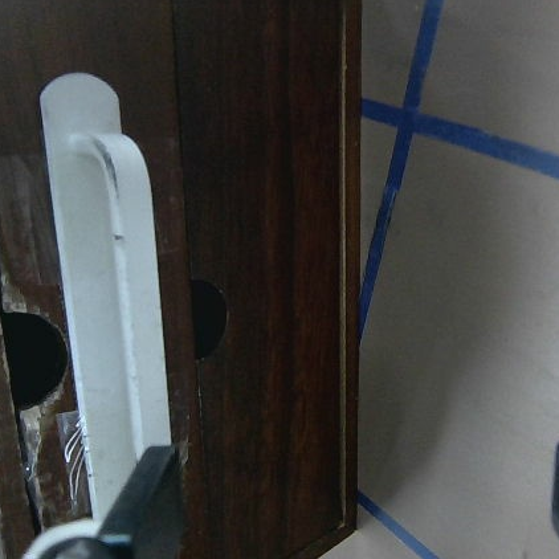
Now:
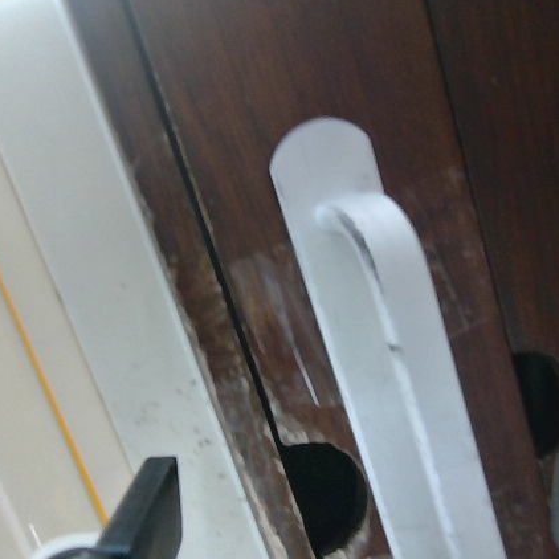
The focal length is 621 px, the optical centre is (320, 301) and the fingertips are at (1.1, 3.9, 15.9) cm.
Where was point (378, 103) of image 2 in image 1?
[128, 78]
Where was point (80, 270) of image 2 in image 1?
out of view
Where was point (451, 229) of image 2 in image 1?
[163, 180]
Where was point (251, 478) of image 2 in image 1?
out of view
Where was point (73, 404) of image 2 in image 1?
out of view
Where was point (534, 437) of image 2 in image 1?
[196, 343]
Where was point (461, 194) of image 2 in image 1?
[174, 157]
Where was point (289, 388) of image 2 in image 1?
[20, 266]
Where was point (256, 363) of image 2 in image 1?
out of view
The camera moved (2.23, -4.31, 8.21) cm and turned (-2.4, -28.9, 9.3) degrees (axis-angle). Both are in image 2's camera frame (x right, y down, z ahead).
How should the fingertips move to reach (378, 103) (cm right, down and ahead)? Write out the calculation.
Match in image 1: (128, 78)
Lens distortion: small
With the camera's turn undone = (128, 78) rotated by (2.4, 28.9, -9.3) degrees = (412, 65)
Parallax in y = 65 − 103 = -38 px
Pixels from centre = 65 − 301 = -236 px
Depth = (focal length × move down − pixels from centre × move ahead) ÷ parallax = (621 × (-4.31) − (-236) × 8.21) ÷ (-38) = (-2676.51 − (-1937.56)) ÷ (-38) = -738.95 ÷ (-38) = 19.4 cm
Right of the camera = (x − centre x) × depth ÷ focal length = (378 − 320) × 19.4 ÷ 621 = 1.8 cm
Down from the camera = (y − centre y) × depth ÷ focal length = (103 − 301) × 19.4 ÷ 621 = -6.2 cm
Offset = (right, down, depth) − fingertips = (1.8, -6.2, 19.4) − (1.1, 3.9, 15.9) = (0.7, -10.1, 3.5) cm
Would closing now pinch that exact spot? no
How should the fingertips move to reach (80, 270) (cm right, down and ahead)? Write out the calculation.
Match in image 1: out of view, so can't triangulate
Estimated depth ≈ 17.8 cm
Right of the camera = (x − centre x) × depth ÷ focal length = (80 − 320) × 17.8 ÷ 621 = -6.9 cm
Down from the camera = (y − centre y) × depth ÷ focal length = (270 − 301) × 17.8 ÷ 621 = -0.9 cm
Offset = (right, down, depth) − fingertips = (-6.9, -0.9, 17.8) − (1.1, 3.9, 15.9) = (-8.0, -4.8, 1.9) cm
Would closing now pinch that exact spot? no
